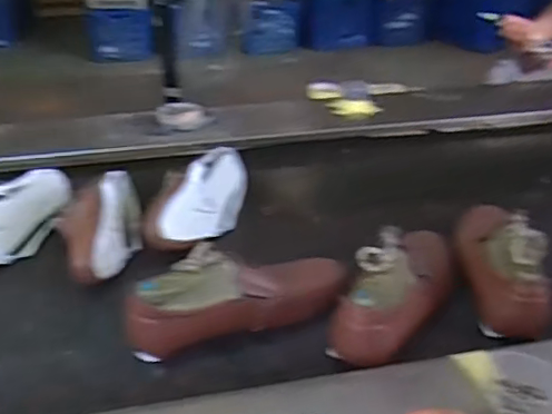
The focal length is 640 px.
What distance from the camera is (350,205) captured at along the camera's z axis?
3.655ft

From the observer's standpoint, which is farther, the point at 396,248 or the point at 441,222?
the point at 441,222

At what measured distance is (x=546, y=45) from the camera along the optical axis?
1.83 metres

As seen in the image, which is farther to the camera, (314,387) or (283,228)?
(283,228)

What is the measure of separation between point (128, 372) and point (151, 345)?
0.04 metres

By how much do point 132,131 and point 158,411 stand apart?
2.609ft

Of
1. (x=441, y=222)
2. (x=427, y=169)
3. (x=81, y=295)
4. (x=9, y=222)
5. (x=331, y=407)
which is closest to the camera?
(x=331, y=407)

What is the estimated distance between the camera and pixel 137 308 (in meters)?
0.70

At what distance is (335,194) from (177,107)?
0.41 meters

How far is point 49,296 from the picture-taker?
81.3 cm

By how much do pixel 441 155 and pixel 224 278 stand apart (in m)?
0.66

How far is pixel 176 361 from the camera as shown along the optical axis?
2.321 ft

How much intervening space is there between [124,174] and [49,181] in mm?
117

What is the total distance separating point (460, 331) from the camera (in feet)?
2.56

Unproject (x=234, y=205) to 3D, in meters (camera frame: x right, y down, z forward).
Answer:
(-0.068, -0.003, 1.041)

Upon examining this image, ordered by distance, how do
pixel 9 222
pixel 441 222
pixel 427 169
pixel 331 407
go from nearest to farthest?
1. pixel 331 407
2. pixel 9 222
3. pixel 441 222
4. pixel 427 169

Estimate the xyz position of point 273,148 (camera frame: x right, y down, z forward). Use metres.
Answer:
(-0.005, -0.108, 1.177)

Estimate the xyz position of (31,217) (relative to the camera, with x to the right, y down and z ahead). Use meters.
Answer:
(-0.364, 0.016, 0.942)

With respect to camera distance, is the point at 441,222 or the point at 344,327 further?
the point at 441,222

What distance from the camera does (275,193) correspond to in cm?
109.3

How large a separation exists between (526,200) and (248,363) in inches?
25.03

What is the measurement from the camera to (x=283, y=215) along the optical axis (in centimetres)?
107.5

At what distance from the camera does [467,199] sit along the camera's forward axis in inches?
43.33
